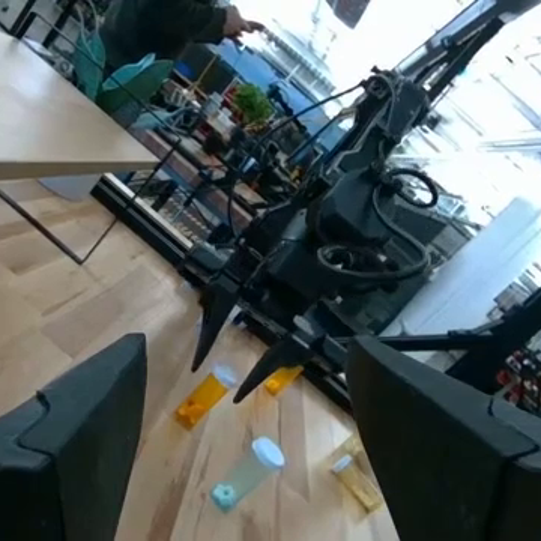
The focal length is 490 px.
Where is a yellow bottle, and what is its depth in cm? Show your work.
Position in the image: (220, 380)
Edges: (178, 422), (230, 370)
Span in pixels = √((230 − 178)² + (422 − 370)²) = 74 px
Real span ≈ 6.8 cm
Distance from the camera = focal length × real span / span in pixels = 490 × 6.8 / 74 = 45.0 cm
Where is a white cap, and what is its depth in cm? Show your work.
Position in the image: (266, 451)
Edges: (260, 437), (276, 469)
Span in pixels = √((276 − 260)² + (469 − 437)²) = 36 px
Real span ≈ 2.7 cm
Distance from the camera = focal length × real span / span in pixels = 490 × 2.7 / 36 = 36.8 cm
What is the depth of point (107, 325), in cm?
48.8
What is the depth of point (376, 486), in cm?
61.6
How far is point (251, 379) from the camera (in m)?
0.46
